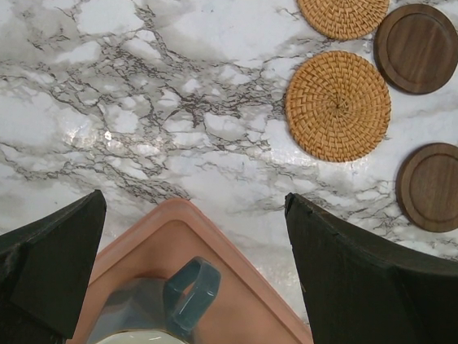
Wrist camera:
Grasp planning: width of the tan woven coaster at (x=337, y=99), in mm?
Around 106 millimeters, I'd say.
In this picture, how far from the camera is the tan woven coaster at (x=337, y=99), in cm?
About 30.7 centimeters from the camera.
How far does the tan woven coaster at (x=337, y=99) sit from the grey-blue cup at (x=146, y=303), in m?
About 0.246 meters, straight-line.
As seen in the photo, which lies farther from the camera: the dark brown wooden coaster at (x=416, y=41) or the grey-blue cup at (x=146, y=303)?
The dark brown wooden coaster is farther.
